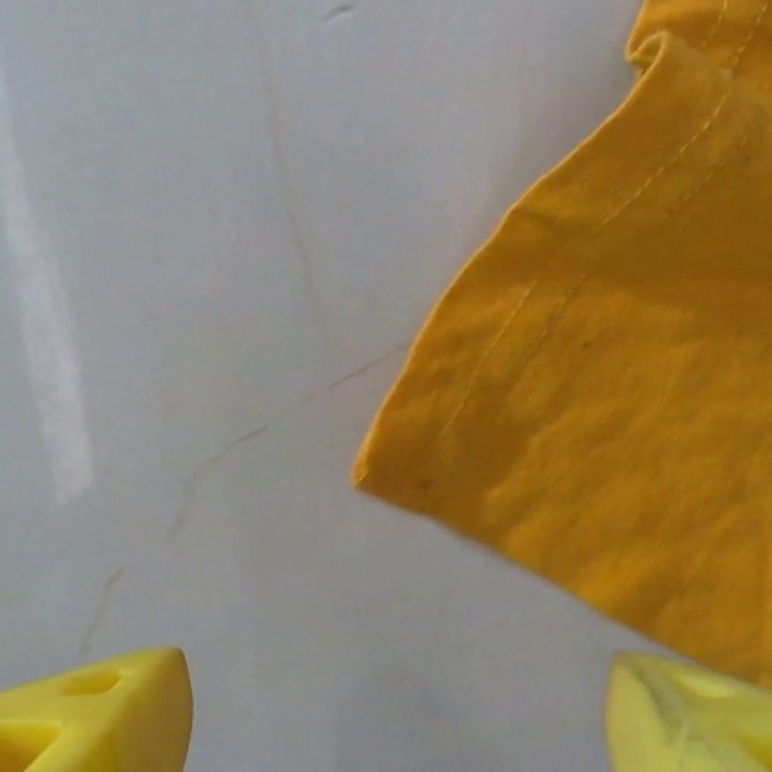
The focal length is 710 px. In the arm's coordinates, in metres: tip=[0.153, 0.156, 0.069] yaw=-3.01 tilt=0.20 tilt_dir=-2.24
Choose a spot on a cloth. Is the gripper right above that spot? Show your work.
Cloth: pixel (683, 394)
Where the gripper would land: (359, 505)
Offset right in the image ≈ 0.066 m
Offset up in the image ≈ 0.024 m
Image right, in the arm's axes = (cos(yaw), sin(yaw)) = (cos(-3.01), sin(-3.01)) = (-0.991, -0.131)
Image up, in the arm's axes = (-sin(yaw), cos(yaw)) = (0.131, -0.991)
Move = offset right · image right + offset up · image up = 0.066 · (-0.991, -0.131) + 0.024 · (0.131, -0.991) = (-0.062, -0.032) m
Target = tip + move = (0.153, 0.156) + (-0.062, -0.032) = (0.091, 0.124) m
Distance to move = √((-0.062)² + (-0.032)²) = 0.070 m
Lined up (within 0.02 m)? 0.070 ≥ 0.02, so no
